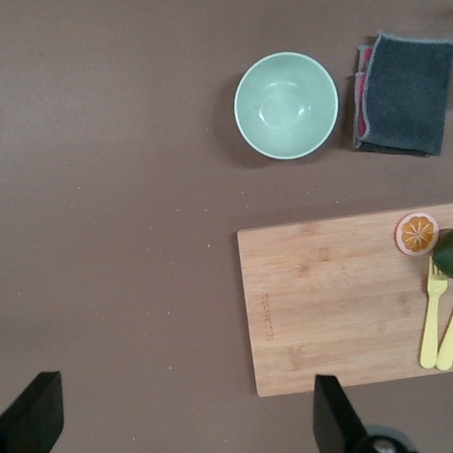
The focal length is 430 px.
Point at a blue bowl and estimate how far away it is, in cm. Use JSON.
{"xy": [287, 95], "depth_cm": 52.6}
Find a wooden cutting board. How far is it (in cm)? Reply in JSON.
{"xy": [336, 298], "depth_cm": 57.1}
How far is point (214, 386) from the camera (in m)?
0.608
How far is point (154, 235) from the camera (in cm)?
57.1
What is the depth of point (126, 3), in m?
0.522
